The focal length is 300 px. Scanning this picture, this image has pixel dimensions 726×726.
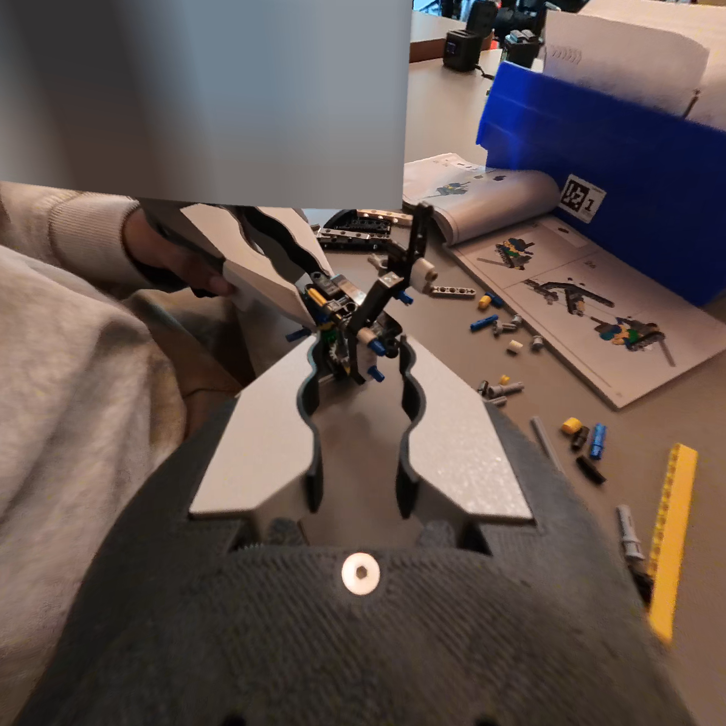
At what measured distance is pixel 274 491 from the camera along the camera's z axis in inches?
2.61

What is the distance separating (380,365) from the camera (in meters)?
0.219

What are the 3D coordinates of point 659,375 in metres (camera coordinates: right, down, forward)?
(0.196, 0.008, 0.201)

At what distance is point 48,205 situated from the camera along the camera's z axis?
0.227 m

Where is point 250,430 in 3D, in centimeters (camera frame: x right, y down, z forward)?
(-3.0, 1.8, 8.2)

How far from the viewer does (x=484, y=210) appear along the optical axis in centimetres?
28.0

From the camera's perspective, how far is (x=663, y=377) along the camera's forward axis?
200 millimetres

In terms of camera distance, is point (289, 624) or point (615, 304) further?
point (615, 304)

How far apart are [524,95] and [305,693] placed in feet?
1.361

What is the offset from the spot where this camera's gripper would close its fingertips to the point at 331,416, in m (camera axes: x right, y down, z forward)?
(-0.020, 0.049, 0.044)

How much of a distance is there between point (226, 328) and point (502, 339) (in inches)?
8.58

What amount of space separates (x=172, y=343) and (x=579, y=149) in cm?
37.6

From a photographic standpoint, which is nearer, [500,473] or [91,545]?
[500,473]

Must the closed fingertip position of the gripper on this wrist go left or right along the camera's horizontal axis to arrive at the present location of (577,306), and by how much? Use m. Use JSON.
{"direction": "right", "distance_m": 0.169}

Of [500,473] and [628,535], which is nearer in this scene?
[500,473]

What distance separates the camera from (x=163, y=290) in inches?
10.06

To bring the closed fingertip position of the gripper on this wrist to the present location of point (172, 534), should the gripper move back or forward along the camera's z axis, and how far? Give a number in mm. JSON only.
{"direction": "back", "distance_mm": 94}

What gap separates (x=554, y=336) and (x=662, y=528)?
0.124 m

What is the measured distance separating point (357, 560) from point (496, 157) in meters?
0.427

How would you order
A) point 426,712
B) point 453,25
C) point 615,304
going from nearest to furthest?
point 426,712
point 615,304
point 453,25

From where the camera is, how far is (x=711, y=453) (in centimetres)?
17.5

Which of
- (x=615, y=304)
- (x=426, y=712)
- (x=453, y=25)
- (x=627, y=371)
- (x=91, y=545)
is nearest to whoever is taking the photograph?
(x=426, y=712)

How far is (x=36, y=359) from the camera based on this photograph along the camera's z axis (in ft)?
0.437

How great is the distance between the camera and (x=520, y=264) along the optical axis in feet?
0.885

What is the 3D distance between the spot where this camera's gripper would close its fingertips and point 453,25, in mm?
1077

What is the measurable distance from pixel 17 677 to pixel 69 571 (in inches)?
1.30

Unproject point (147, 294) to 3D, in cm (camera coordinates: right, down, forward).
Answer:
(-19.6, -6.2, 27.7)
